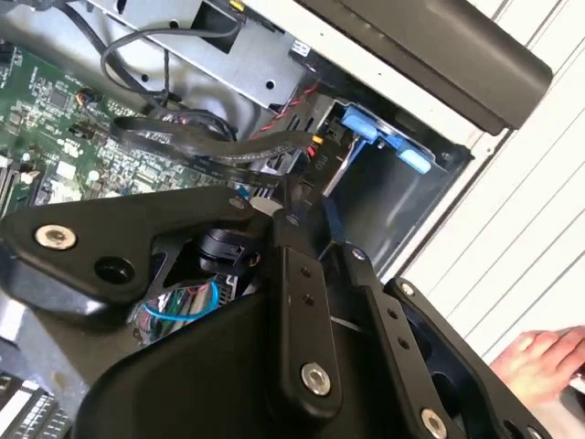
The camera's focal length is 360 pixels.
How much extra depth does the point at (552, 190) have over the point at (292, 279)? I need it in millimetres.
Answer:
Roughly 255mm farther from the camera.
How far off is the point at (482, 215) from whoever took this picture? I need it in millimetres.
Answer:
Roughly 353mm from the viewpoint.
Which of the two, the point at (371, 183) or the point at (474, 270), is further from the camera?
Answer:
The point at (474, 270) is deeper.
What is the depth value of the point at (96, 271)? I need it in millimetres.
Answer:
It's about 69mm away.
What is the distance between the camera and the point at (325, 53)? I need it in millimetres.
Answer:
That's 144mm.
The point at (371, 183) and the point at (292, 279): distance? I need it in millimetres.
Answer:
That's roughly 184mm.
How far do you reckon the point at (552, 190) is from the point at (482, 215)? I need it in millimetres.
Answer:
Just about 69mm.
